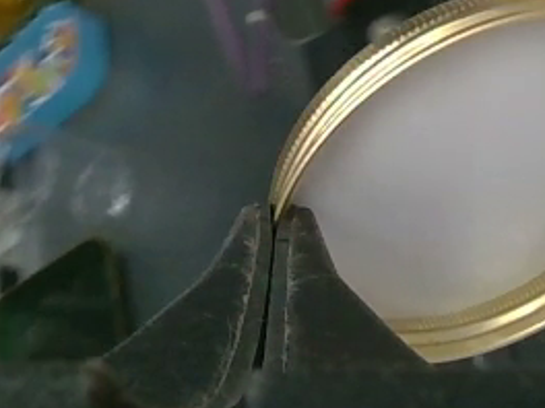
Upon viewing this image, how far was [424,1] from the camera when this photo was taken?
0.55 m

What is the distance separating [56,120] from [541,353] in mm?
532

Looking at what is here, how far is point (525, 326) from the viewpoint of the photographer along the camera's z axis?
173 mm

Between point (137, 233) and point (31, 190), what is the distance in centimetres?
17.9

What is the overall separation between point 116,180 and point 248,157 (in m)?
0.16

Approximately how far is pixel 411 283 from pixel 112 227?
599mm

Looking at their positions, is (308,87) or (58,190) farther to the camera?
(58,190)

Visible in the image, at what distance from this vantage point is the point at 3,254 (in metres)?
0.86

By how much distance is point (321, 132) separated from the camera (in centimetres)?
13.5

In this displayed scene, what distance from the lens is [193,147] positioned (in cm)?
69.2

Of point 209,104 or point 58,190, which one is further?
point 58,190

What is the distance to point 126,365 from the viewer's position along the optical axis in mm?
78

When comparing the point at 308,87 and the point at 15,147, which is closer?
the point at 308,87

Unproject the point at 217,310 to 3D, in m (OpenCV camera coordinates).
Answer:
(-0.006, 0.012, 0.094)

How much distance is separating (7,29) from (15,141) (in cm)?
15.5

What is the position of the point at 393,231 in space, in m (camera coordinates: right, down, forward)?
(0.024, 0.005, 0.159)

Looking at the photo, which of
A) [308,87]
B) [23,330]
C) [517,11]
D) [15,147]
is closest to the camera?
[517,11]

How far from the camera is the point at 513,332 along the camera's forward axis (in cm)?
17.4

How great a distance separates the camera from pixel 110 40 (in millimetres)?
806

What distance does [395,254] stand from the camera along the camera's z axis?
0.16 meters

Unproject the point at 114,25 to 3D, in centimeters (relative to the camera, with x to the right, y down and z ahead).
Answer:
(-15.8, -17.9, 80.7)

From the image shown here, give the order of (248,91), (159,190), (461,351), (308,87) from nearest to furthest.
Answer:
(461,351)
(308,87)
(248,91)
(159,190)

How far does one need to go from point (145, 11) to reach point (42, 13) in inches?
4.52
